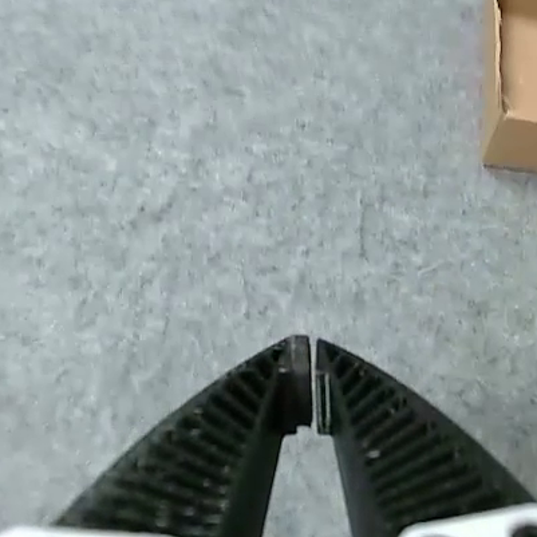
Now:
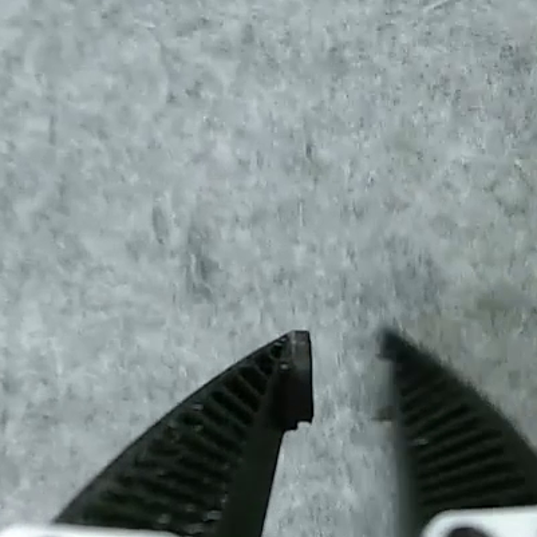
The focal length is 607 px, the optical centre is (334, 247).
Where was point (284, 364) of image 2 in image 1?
on the gripper
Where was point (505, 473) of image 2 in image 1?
on the gripper
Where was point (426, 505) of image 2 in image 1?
on the gripper
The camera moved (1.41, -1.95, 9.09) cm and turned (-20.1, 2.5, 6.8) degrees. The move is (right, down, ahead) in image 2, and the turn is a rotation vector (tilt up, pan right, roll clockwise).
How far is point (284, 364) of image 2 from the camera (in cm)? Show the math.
Match in image 1: it moves with the camera, so can't triangulate
Depth ≈ 12.3 cm
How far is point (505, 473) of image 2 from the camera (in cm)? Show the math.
Match in image 1: it moves with the camera, so can't triangulate
Depth ≈ 8.8 cm
